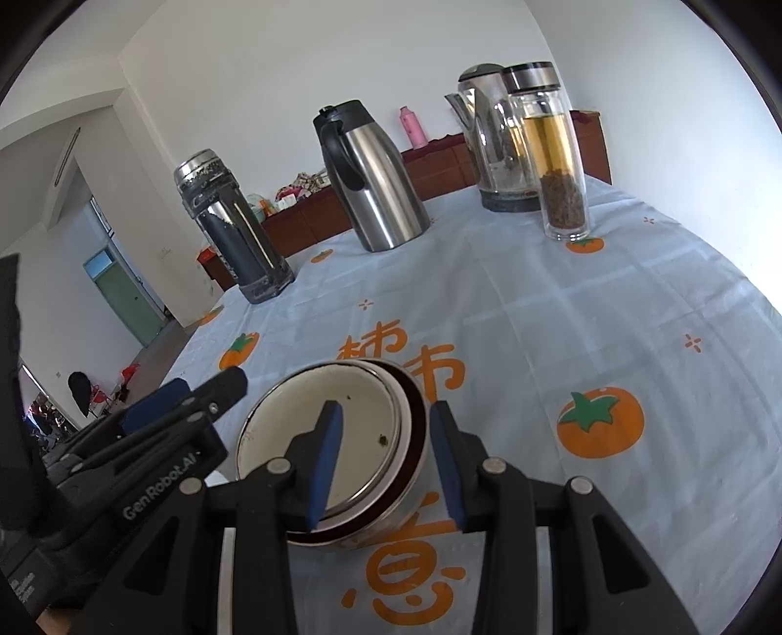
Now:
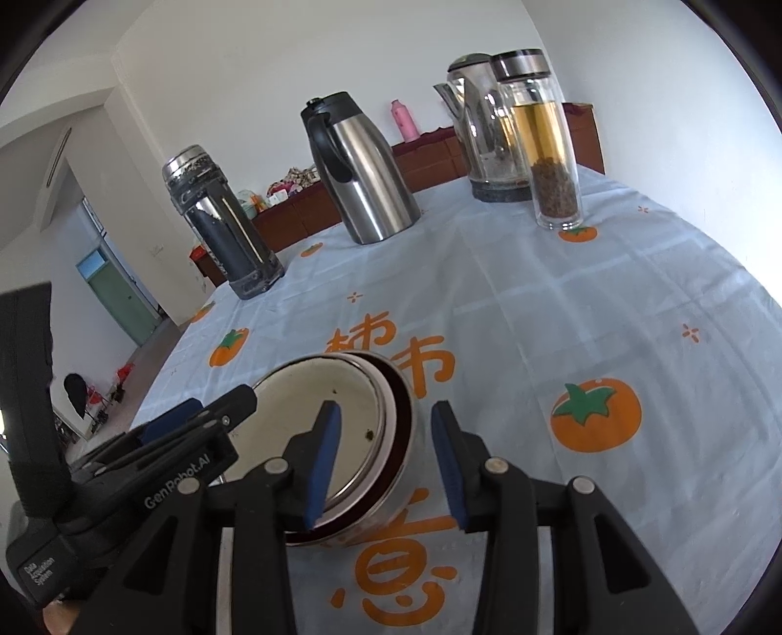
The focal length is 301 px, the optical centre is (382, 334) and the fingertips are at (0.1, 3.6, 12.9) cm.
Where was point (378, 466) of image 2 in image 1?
[393, 471]
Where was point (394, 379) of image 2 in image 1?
[409, 386]
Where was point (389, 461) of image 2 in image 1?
[403, 466]
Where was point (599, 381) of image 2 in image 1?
[603, 390]
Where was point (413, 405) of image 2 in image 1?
[426, 411]
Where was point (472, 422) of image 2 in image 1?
[479, 428]
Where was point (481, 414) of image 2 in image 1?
[489, 421]
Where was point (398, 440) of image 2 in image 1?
[412, 446]
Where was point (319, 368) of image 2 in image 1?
[334, 375]
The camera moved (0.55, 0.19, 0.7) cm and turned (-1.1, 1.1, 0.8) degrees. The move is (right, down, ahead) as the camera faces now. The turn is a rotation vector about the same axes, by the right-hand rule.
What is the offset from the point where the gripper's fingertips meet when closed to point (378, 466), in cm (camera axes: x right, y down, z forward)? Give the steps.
Same point in image 1: (393, 471)
Lens distortion: too large to triangulate
Estimated depth ≈ 12.0 cm
Right of the camera ≈ -0.2 cm
Down from the camera ≈ 5.7 cm
From the fingertips = (right, down, depth) - fingertips = (-0.2, 5.7, 12.0) - (0.1, 3.6, 12.9) = (-0.3, 2.1, -0.9) cm
If I closed now, would that point be between the fingertips? maybe
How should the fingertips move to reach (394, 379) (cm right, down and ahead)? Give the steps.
Same point in image 1: (409, 386)
Lens distortion: small
With the camera's turn undone = (409, 386) rotated by (1.1, -1.1, -0.8) degrees = (404, 380)
Parallax in x = 404 - 394 = 10 px
Pixels from centre = 404 - 382 = 22 px
Depth = (focal length · move right - pixels from centre · move ahead) / parallax = (301 · 0.55 - 22 · 0.7) / 10 = (165.55 - 15.4) / 10 = 150.15 / 10 = 15.0 cm
Right of the camera = (x - centre x) · depth / focal length = (394 - 382) · 15.0 / 301 = 0.6 cm
Down from the camera = (y - centre y) · depth / focal length = (379 - 334) · 15.0 / 301 = 2.2 cm
From the fingertips = (right, down, depth) - fingertips = (0.6, 2.2, 15.0) - (0.1, 3.6, 12.9) = (0.5, -1.4, 2.1) cm
If I closed now, would that point be between the fingertips? no
